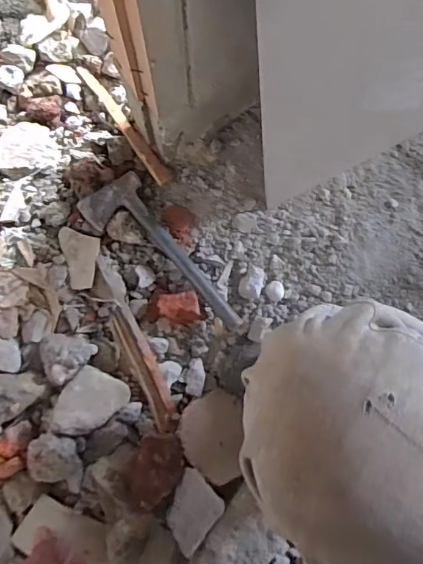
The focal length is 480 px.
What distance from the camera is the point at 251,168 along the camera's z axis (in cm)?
73.0

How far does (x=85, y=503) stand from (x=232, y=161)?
47.6 centimetres

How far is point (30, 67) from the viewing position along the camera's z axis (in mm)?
772

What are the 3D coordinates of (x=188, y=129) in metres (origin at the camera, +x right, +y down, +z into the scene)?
(-0.033, -0.223, 0.665)

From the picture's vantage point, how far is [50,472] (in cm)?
69.0

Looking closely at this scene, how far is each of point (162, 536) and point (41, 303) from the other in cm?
32.5

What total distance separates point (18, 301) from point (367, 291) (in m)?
0.494

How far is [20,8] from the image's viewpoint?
774 mm

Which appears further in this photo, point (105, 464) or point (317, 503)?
point (105, 464)

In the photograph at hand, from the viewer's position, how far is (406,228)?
729 millimetres

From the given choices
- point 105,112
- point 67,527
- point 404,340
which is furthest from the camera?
point 105,112

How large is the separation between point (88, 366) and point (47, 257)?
6.44 inches

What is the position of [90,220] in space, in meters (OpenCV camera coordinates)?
(-0.177, -0.101, 0.730)

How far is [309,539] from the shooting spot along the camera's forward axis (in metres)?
0.279

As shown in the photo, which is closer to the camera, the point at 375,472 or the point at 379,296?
the point at 375,472

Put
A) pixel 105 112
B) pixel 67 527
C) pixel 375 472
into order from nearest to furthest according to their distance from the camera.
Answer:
pixel 375 472, pixel 67 527, pixel 105 112

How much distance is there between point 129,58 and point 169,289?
340 millimetres

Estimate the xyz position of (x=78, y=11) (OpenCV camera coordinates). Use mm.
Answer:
(-240, -484, 786)

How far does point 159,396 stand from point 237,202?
0.919 feet

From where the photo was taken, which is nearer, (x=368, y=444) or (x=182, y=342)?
(x=368, y=444)

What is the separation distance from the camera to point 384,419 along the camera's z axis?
260 mm

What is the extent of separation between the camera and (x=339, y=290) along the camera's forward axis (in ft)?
2.357

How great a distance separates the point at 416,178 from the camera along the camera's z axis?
2.395 feet
